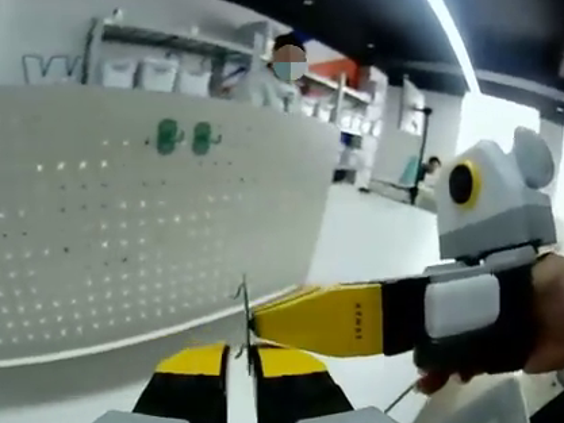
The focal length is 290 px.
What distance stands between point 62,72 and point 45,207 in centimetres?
259.0

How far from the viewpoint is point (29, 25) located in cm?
135.1

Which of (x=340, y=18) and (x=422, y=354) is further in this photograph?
(x=340, y=18)

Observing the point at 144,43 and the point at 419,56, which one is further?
the point at 419,56

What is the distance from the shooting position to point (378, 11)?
9.249ft

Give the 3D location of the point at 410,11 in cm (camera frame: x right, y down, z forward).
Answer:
(171.2, -242.3, 267.8)

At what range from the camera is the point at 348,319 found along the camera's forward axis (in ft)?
0.304

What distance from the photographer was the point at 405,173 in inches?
86.53

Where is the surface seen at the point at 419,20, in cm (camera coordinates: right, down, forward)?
(192.1, -243.0, 284.5)

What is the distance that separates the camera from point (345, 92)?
3869 mm

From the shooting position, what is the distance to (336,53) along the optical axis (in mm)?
4074

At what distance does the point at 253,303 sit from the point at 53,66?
2680 millimetres

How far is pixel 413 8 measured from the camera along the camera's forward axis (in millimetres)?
2604

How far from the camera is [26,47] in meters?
1.430

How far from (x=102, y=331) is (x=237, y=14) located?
353.8 cm

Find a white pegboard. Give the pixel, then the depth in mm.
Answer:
[84,223], 279 mm

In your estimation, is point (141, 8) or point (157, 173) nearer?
point (157, 173)

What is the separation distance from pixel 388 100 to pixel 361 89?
32.19 inches

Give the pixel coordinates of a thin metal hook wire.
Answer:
(245,308)

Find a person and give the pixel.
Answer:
[276, 75]
